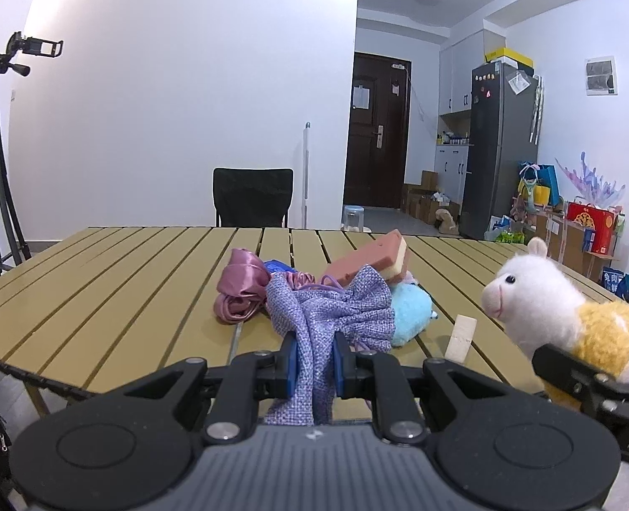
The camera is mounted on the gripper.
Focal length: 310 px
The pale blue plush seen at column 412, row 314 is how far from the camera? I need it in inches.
approx. 11.3 inches
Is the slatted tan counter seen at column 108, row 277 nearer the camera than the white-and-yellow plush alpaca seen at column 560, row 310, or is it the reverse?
the white-and-yellow plush alpaca
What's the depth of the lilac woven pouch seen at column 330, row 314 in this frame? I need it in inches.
approx. 6.1 inches
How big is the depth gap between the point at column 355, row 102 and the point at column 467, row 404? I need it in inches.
approx. 149.8 inches
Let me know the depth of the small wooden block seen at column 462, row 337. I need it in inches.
approx. 10.5 inches
